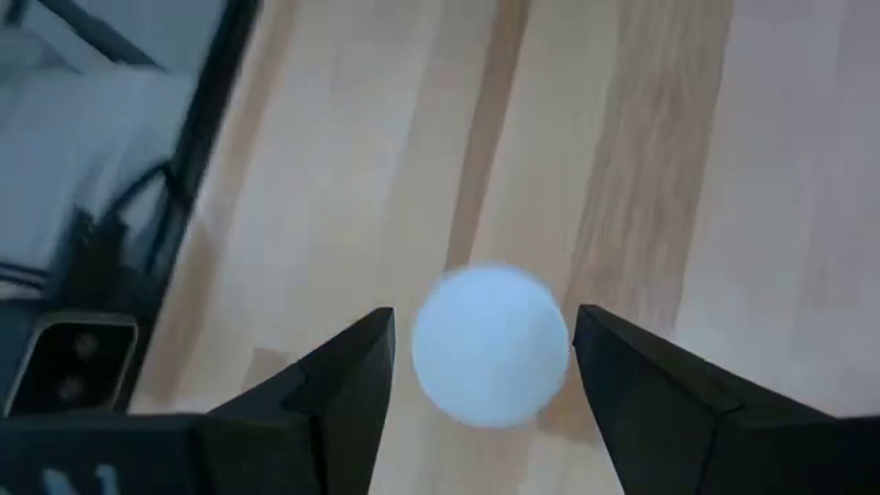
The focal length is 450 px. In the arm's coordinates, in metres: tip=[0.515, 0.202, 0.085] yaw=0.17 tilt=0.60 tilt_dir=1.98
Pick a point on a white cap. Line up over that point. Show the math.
White cap: pixel (491, 343)
Going straight down, the gripper lands at: (489, 323)
Error right in the picture ≈ 0.000 m
Error up in the picture ≈ -0.005 m
Picture right, in the arm's axes = (cos(yaw), sin(yaw)) = (cos(0.17), sin(0.17)) = (0.986, 0.169)
Picture up, in the arm's axes = (-sin(yaw), cos(yaw)) = (-0.169, 0.986)
Move = error right × picture right + error up × picture up = 0.000 × (0.986, 0.169) + (-0.005) × (-0.169, 0.986) = (0.001, -0.005) m
New position = tip + move = (0.515, 0.202) + (0.001, -0.005) = (0.516, 0.197) m
Length of the move = √(0.001² + (-0.005)²) = 0.005 m
Lined up before moving (within 0.02 m)? 0.005 < 0.02, so yes
